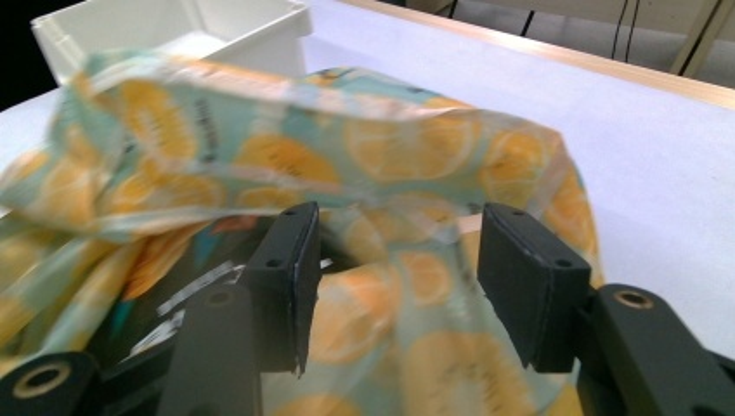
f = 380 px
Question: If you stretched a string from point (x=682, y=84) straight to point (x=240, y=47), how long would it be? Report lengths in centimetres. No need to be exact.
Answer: 39 centimetres

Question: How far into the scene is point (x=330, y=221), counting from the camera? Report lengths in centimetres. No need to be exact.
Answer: 19 centimetres

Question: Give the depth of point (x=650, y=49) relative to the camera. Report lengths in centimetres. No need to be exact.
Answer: 121 centimetres

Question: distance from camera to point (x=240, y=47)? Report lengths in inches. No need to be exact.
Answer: 13 inches

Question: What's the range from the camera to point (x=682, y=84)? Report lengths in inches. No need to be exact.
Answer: 13 inches

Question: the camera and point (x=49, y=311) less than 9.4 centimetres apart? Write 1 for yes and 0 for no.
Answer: 0

